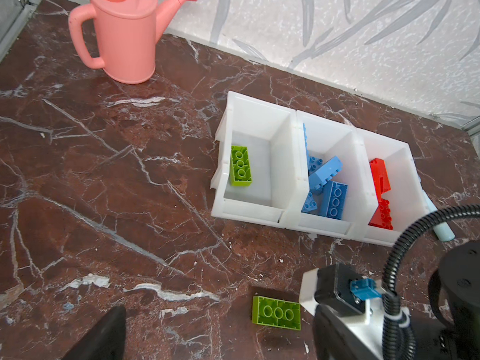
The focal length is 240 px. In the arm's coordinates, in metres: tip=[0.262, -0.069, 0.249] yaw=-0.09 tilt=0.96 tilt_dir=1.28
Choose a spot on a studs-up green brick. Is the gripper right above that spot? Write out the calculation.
Studs-up green brick: pixel (275, 313)
Going straight down, the gripper lands at: (165, 316)
Gap right in the image: about 0.150 m
Gap up in the image: about 0.003 m
Image right, in the arm's axes = (cos(yaw), sin(yaw)) = (cos(-0.09), sin(-0.09)) = (0.996, -0.090)
Image up, in the arm's axes = (-sin(yaw), cos(yaw)) = (0.090, 0.996)
Move = gap right * image right + gap up * image up = 0.150 * (0.996, -0.090) + 0.003 * (0.090, 0.996) = (0.150, -0.011) m
New position = tip + move = (0.262, -0.069) + (0.150, -0.011) = (0.412, -0.080) m
Distance to move = sqrt(0.150^2 + (-0.011)^2) = 0.150 m
Lined up (within 0.02 m)? 0.150 >= 0.02, so no
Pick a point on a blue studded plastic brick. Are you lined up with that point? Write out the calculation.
Blue studded plastic brick: pixel (333, 190)
Going straight down, the gripper lands at: (165, 316)
Gap right in the image: about 0.262 m
Gap up in the image: about 0.175 m
Image right, in the arm's axes = (cos(yaw), sin(yaw)) = (cos(-0.09), sin(-0.09)) = (0.996, -0.090)
Image up, in the arm's axes = (-sin(yaw), cos(yaw)) = (0.090, 0.996)
Move = gap right * image right + gap up * image up = 0.262 * (0.996, -0.090) + 0.175 * (0.090, 0.996) = (0.277, 0.151) m
New position = tip + move = (0.262, -0.069) + (0.277, 0.151) = (0.539, 0.082) m
Distance to move = sqrt(0.277^2 + 0.151^2) = 0.315 m
Lined up (within 0.02 m)? 0.315 >= 0.02, so no
